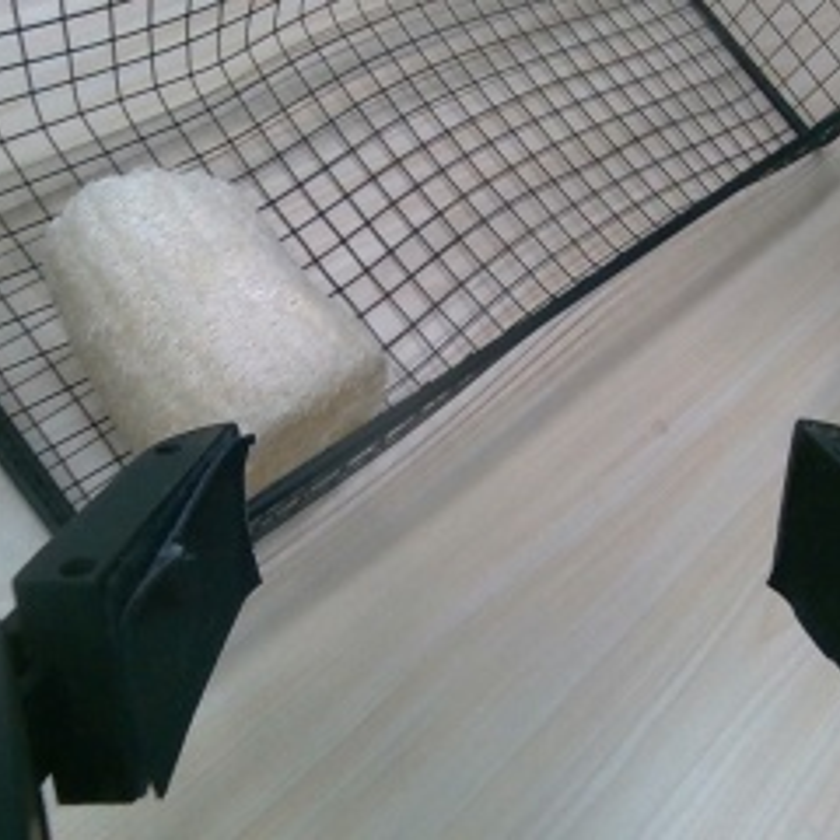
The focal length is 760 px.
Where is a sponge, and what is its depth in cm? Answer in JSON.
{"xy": [197, 334], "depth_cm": 16.9}
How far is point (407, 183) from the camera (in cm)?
28.1
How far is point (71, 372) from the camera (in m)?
0.218
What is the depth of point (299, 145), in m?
0.270
